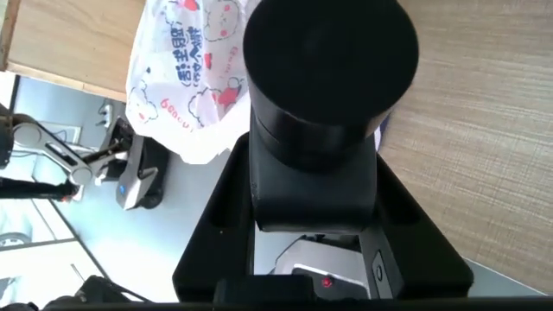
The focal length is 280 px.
Depth comparison of the surface at (154, 256) and the surface at (273, 139): the farther is the surface at (154, 256).
Out of the surface at (534, 275) and the surface at (160, 233), the one further from the camera is the surface at (160, 233).
The surface at (77, 120) is farther from the camera than the surface at (95, 160) by 0.94m.
The distance of the surface at (273, 139) from the surface at (160, 233) is about 1.97m.
The distance from the camera to the surface at (458, 219) is 0.30m.
From the surface at (458, 219) to the surface at (77, 120) it is 3.09m.
A string stretched from the surface at (154, 256) to the surface at (95, 160) would measure 0.72m.
